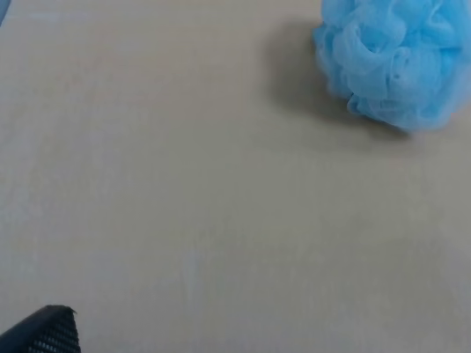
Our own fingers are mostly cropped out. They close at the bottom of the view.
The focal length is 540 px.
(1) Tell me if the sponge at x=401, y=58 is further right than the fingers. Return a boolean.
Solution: true
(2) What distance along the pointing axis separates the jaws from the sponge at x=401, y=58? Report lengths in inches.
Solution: around 12.3 inches
